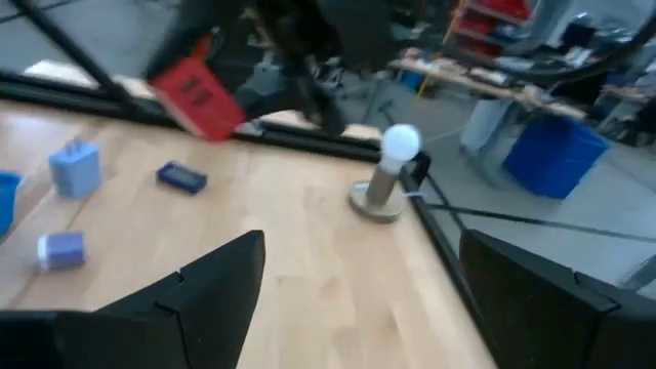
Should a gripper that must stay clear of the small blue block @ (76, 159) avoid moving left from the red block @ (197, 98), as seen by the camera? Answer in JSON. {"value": "yes"}
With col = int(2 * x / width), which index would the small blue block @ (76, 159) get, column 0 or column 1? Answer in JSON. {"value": "column 0"}
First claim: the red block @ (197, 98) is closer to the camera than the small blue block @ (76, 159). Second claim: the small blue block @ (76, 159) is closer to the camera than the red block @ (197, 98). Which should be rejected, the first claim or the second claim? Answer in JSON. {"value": "the second claim"}
